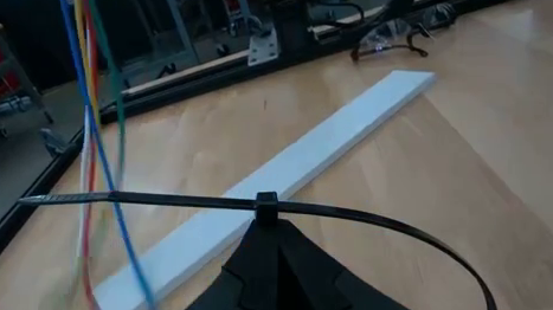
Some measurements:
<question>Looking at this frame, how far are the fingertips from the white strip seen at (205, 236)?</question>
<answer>approximately 21 cm</answer>
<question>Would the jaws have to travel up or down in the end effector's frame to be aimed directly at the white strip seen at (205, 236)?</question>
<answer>down</answer>
